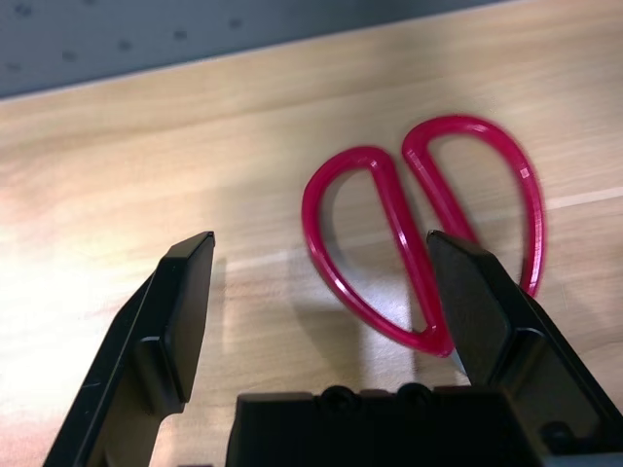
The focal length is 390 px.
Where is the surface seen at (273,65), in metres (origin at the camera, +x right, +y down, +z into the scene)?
(-0.018, -0.081, 0.180)

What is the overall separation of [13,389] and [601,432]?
0.21m

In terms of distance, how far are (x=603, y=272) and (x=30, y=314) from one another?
0.24 metres

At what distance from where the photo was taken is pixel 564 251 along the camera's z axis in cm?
15.2

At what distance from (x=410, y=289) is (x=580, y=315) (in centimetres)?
6.5

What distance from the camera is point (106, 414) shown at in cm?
6.3

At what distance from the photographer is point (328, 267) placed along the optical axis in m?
0.15

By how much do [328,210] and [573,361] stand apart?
109mm

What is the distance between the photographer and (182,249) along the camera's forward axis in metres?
0.11

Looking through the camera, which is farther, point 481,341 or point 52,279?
point 52,279

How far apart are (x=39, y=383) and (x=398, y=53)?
21.8 centimetres

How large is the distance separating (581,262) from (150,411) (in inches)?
6.31

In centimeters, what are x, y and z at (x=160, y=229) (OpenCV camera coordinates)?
(-6.8, -0.3, 16.9)

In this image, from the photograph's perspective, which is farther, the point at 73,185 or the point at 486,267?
the point at 73,185

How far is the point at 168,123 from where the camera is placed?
0.18 metres

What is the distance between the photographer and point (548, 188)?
15.8cm

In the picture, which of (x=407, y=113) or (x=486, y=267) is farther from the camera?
(x=407, y=113)

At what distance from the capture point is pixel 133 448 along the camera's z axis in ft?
0.24

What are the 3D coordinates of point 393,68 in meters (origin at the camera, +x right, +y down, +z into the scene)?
(0.039, -0.079, 0.178)

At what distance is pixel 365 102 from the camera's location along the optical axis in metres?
0.18

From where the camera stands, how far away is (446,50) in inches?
6.93
